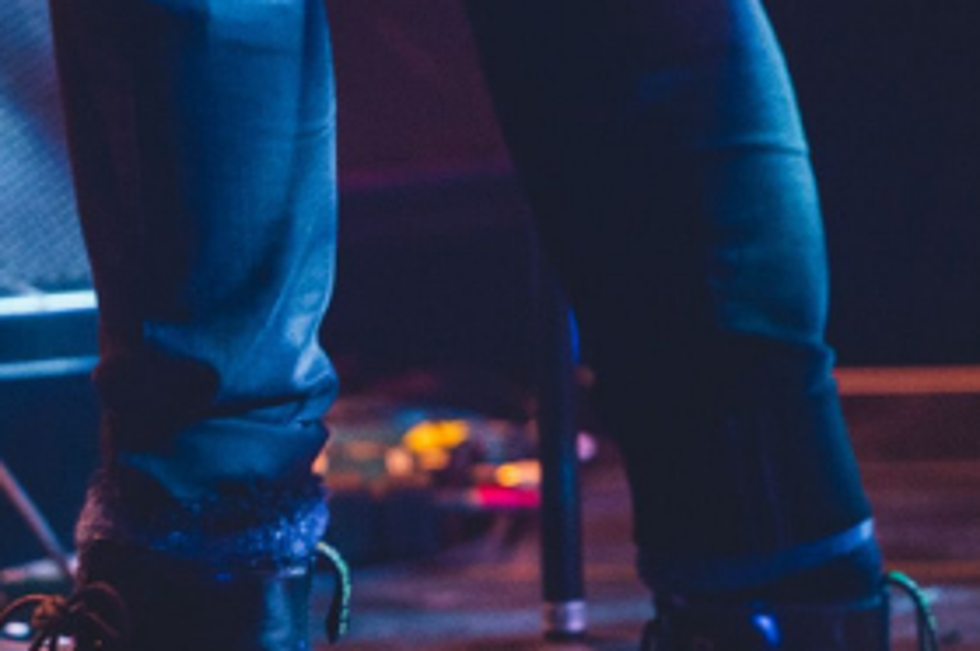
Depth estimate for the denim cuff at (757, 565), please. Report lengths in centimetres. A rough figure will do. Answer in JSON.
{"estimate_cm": 186}

